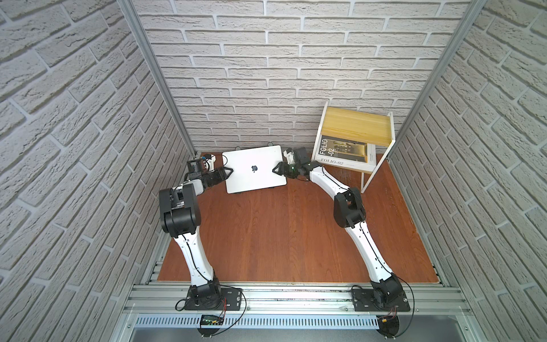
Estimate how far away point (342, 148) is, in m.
0.980
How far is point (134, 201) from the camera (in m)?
0.770
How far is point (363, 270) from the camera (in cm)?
83.2
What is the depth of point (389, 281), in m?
0.667
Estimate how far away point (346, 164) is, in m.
0.937
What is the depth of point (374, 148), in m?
0.978
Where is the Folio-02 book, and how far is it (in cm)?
(331, 150), 96.6 cm
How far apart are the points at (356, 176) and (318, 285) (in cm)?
58.8
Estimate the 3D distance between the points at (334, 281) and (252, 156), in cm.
67.6
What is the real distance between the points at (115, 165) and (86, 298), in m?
0.395
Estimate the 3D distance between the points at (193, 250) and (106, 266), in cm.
30.9
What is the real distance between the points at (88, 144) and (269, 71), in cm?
68.3
